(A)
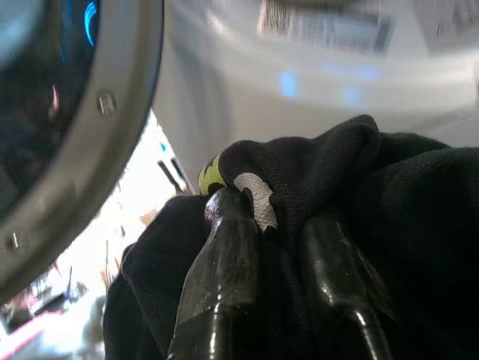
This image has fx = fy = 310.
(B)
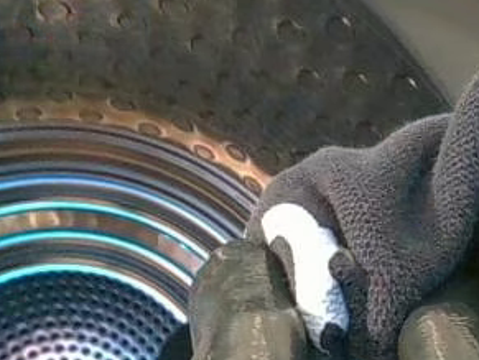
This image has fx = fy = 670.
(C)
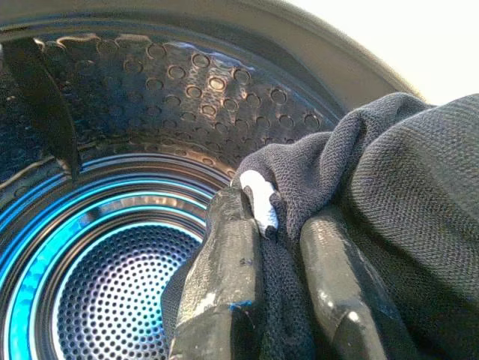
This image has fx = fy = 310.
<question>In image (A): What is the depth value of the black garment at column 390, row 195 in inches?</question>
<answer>It's 3.1 inches away.</answer>
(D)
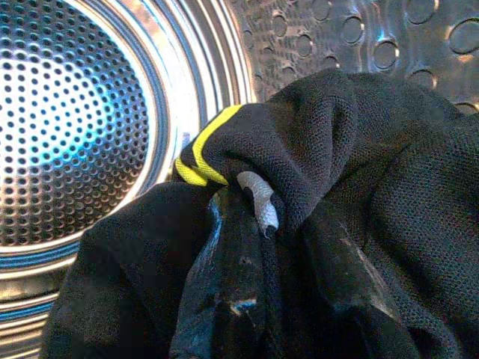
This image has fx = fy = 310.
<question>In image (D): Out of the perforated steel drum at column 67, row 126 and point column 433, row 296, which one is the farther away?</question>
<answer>The perforated steel drum at column 67, row 126 is the farther one.</answer>
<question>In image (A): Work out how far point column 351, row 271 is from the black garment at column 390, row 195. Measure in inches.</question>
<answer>Estimated: 1.0 inches.</answer>
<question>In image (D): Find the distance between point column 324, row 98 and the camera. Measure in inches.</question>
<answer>3.6 inches.</answer>
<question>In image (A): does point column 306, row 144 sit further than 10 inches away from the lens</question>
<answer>no</answer>
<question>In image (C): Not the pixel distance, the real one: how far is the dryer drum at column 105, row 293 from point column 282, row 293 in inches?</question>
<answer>I'd say 23.5 inches.</answer>
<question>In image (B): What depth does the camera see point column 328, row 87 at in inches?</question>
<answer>I'd estimate 18.0 inches.</answer>
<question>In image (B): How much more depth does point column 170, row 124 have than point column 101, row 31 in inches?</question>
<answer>Roughly 4.3 inches farther from the camera.</answer>
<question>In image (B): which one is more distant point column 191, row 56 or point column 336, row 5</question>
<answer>That would be point column 191, row 56.</answer>
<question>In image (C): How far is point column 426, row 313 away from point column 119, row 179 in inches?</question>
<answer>Estimated: 23.3 inches.</answer>
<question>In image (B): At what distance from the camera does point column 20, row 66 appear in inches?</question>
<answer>The camera is 22.2 inches from point column 20, row 66.</answer>
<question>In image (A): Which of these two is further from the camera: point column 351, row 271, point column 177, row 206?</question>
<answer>Point column 177, row 206, I'd say.</answer>
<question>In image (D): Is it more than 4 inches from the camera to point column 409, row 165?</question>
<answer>no</answer>
